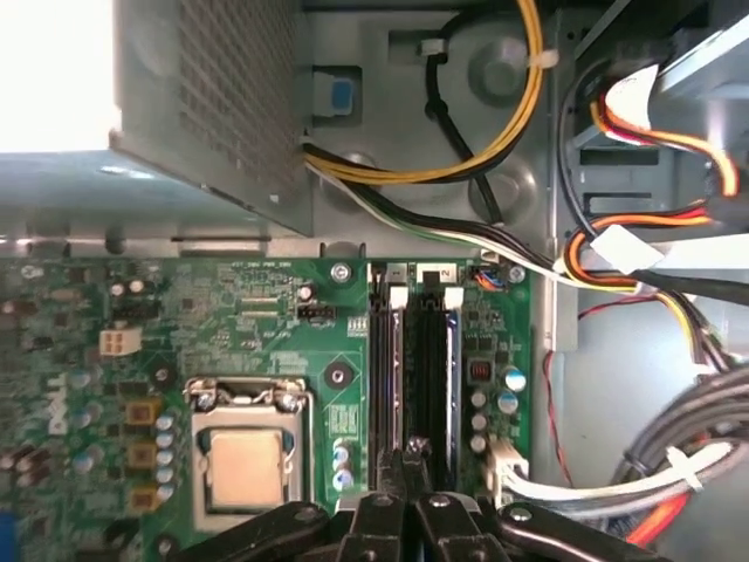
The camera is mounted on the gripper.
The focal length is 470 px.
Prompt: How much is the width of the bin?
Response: I'd need a view that shows the bin, and this one doesn't.

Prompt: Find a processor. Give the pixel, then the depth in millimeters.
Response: x=247, y=463, 191mm

